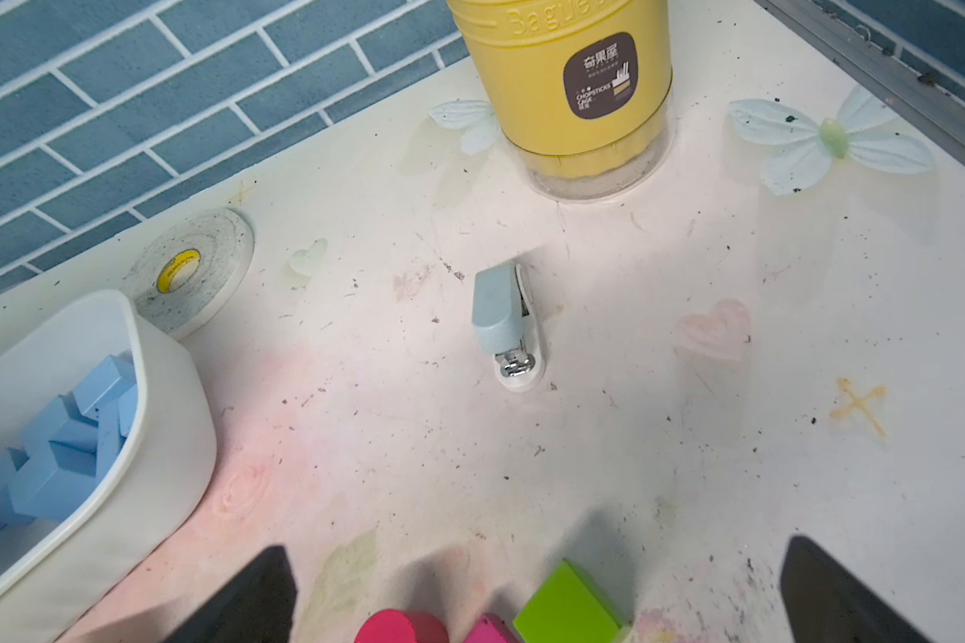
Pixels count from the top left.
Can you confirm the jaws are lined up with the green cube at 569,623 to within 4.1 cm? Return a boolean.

False

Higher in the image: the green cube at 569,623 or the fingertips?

In the image, the fingertips appear higher than the green cube at 569,623.

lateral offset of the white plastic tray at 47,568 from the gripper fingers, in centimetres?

23.7 cm left, more or less.

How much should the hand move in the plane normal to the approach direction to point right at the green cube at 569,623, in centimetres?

Move the gripper 1.5 cm right and 10.2 cm down.

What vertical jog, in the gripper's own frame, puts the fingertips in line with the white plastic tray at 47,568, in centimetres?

You'd move 13.9 cm down.

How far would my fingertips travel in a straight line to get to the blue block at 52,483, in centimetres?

I'd put it at 36.6 cm.

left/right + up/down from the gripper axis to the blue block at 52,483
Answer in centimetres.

To line the gripper up with the blue block at 52,483 in its own frame, it should move 29.5 cm left and 15.3 cm down.

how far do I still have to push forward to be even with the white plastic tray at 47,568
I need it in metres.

0.093 m.

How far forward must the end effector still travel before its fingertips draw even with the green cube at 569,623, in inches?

About 1.9 in, forward only.

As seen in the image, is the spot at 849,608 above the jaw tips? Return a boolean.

False.

